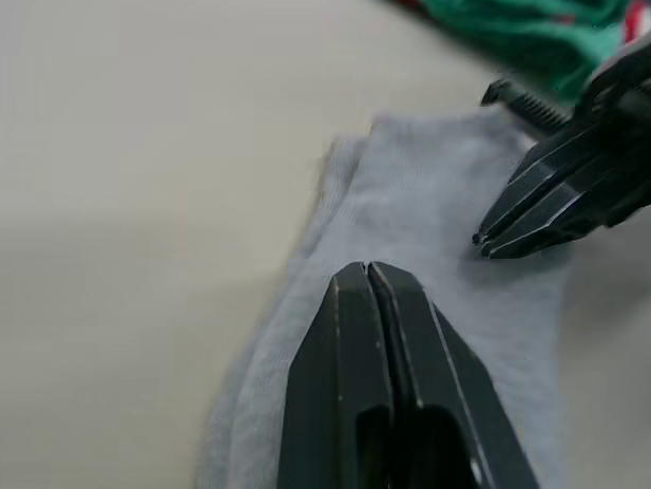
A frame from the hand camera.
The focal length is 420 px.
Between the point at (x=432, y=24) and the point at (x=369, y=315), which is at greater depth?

point at (x=432, y=24)

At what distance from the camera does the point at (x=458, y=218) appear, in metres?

0.144

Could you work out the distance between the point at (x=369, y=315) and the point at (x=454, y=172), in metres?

0.104

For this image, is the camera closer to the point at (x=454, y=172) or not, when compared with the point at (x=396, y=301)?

No

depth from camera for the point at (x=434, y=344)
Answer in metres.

0.064

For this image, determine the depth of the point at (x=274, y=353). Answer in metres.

0.096

